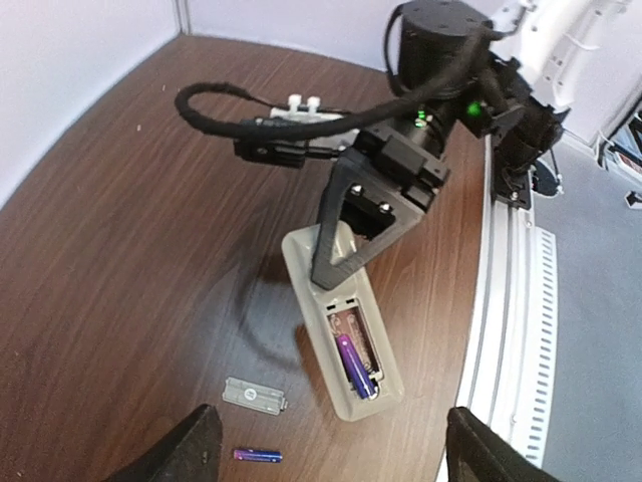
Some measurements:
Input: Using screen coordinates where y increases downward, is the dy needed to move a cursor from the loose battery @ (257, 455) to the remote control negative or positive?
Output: negative
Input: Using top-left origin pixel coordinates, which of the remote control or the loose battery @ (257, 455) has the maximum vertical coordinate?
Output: the loose battery
